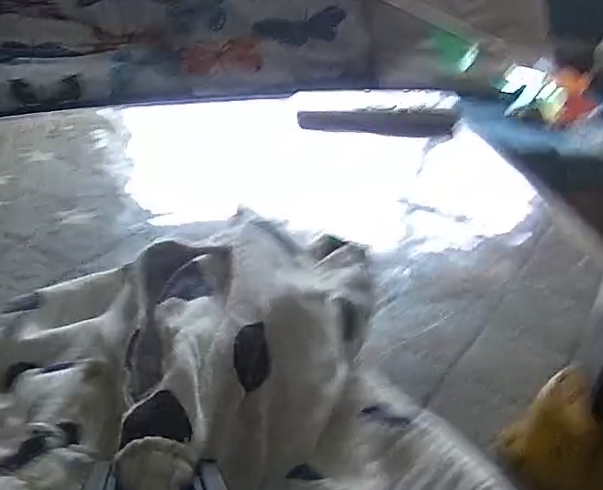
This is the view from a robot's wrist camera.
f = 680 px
Between the spot at pixel 275,149 and the spot at pixel 133,248, the greater distance from the camera belongs to the spot at pixel 275,149.
Going straight from the spot at pixel 72,303 to the spot at pixel 133,248 covers 4.4 in.
The photo places the spot at pixel 506,106 at a depth of 68.0 in.
The actual distance between the spot at pixel 570,139 and the spot at pixel 380,278 is close to 54.2 in.
Between the spot at pixel 496,451 and the spot at pixel 570,139, the lens is nearest to the spot at pixel 496,451.
The photo places the spot at pixel 72,303 at a depth of 12.2 in.
